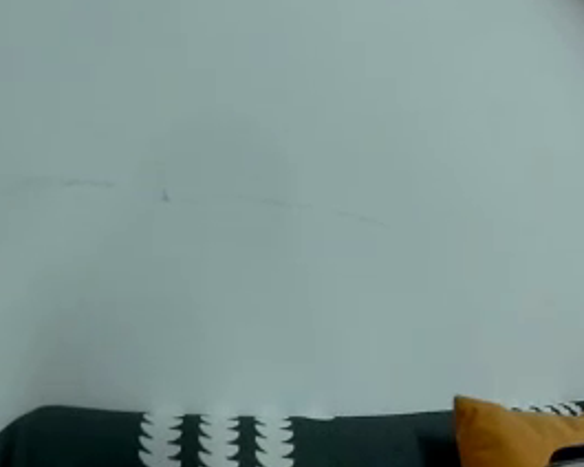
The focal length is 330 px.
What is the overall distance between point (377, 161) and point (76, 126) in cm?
43.6

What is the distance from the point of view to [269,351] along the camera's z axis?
1.365 ft

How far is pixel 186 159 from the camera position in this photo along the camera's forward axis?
43.7 centimetres

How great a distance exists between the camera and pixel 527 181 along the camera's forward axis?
678 mm

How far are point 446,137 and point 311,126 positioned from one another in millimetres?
270

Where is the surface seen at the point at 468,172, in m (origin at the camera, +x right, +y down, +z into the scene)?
(0.328, -0.125, 0.608)

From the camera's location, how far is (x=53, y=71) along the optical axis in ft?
1.322

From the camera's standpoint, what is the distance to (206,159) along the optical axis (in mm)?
446

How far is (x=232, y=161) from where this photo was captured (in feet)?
1.503

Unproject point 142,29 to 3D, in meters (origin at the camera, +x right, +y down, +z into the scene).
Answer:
(-0.213, -0.315, 0.460)

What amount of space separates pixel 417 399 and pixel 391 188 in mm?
345

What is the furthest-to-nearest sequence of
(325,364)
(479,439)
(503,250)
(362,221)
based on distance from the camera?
1. (503,250)
2. (362,221)
3. (325,364)
4. (479,439)

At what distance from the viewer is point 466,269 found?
0.560m

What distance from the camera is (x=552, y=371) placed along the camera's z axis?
61.0 cm

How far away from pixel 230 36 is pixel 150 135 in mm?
211

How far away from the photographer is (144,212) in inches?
15.91

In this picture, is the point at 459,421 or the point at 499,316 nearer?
the point at 459,421

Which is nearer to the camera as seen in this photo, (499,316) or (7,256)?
(7,256)

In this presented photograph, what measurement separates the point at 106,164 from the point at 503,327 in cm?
71.6

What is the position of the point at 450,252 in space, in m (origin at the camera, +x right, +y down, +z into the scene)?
(0.273, 0.023, 0.555)

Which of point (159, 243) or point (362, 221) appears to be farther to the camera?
point (362, 221)

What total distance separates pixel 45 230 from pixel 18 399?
21.4 cm

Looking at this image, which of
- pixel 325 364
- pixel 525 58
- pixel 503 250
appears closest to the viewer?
pixel 325 364
